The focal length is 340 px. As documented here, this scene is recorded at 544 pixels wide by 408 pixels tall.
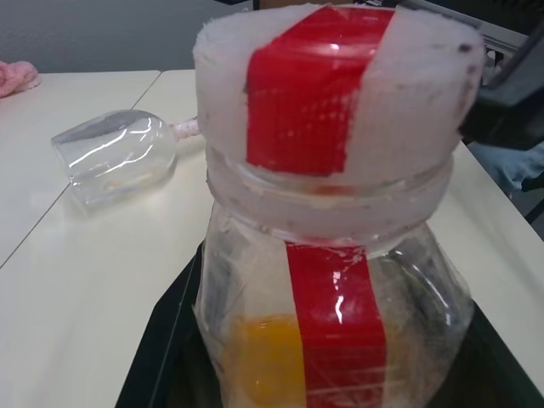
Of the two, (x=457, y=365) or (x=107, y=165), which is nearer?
(x=457, y=365)

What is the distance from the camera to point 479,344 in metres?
0.062

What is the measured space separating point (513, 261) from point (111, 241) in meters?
0.295

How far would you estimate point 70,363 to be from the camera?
18.5cm

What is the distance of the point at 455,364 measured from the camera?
6.4cm

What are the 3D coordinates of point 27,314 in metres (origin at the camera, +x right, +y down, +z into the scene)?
(-0.155, 0.070, 0.210)

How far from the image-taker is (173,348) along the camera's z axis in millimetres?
58

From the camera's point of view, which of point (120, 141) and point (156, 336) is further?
point (120, 141)

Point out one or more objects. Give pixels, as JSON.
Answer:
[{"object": "wine glass", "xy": [118, 159]}]

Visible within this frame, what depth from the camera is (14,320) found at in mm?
208

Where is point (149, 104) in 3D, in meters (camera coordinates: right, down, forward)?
(-0.173, -0.142, 0.468)

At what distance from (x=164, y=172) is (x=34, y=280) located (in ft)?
0.442

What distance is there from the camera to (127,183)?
29.1 cm

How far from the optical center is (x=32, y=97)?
0.512 metres

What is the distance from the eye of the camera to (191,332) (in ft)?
0.200

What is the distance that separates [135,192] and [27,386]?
0.169 meters

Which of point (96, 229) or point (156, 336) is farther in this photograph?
point (96, 229)

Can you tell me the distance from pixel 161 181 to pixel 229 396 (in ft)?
0.912
